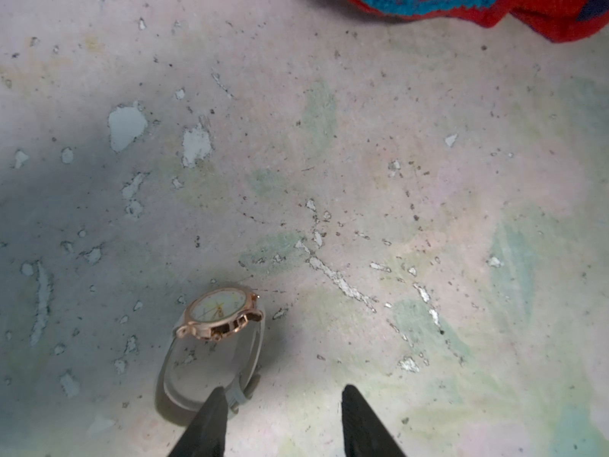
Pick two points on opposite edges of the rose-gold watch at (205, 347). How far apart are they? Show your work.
Real size ~ 4.4 cm
Opposite edges: (170, 341), (258, 357)
Apparent size = sqrt((258 - 170)**2 + (357 - 341)**2) = 89 px
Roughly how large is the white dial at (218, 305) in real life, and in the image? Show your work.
Real size ~ 2.6 cm
Opposite edges: (191, 316), (246, 295)
Apparent size = sqrt((246 - 191)**2 + (316 - 295)**2) = 59 px
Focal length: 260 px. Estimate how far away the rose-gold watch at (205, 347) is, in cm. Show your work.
Depth = focal length * real size / apparent size = 260 * 4.4 / 89 = 12.9 cm
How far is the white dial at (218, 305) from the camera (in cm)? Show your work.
Depth = focal length * real size / apparent size = 260 * 2.6 / 59 = 11.5 cm
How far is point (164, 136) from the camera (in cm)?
12.2
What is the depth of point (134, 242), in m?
0.124
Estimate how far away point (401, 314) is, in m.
0.129
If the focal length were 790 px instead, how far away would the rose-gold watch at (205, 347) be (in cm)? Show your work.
Depth = focal length * real size / apparent size = 790 * 4.4 / 89 = 39.1 cm
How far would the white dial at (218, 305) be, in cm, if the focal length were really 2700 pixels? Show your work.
Depth = focal length * real size / apparent size = 2700 * 2.6 / 59 = 119.0 cm
